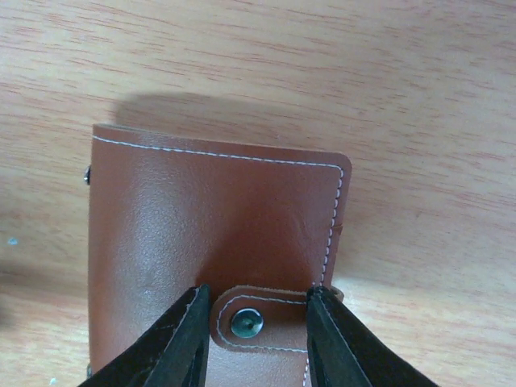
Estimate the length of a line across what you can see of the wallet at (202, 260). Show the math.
True span ≈ 7.4 cm
Opposite edges: (89, 246), (331, 277)
Apparent span = √((331 − 89)² + (277 − 246)²) = 244 px
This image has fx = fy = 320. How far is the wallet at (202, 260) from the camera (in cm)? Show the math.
Distance = focal length × true span / apparent span = 320 × 7.4 / 244 = 9.7 cm
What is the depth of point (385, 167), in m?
0.101
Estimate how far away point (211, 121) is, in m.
0.100
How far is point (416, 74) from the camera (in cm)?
9.4
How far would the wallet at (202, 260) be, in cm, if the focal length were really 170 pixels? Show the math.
Distance = focal length × true span / apparent span = 170 × 7.4 / 244 = 5.2 cm
